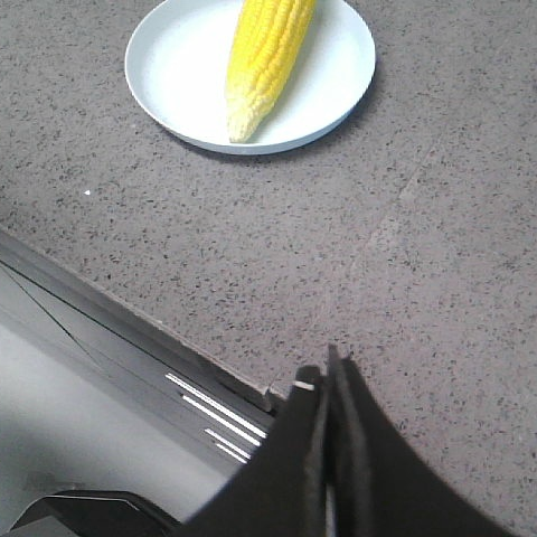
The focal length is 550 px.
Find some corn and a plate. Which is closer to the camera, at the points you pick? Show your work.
Corn: pixel (272, 27), depth ≈ 38.3 cm
Plate: pixel (180, 44), depth ≈ 43.6 cm
Comparison: 38.3 < 43.6
Closer to the camera: corn
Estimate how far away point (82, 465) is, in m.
0.999
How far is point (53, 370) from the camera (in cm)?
107.9
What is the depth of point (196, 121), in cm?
39.6
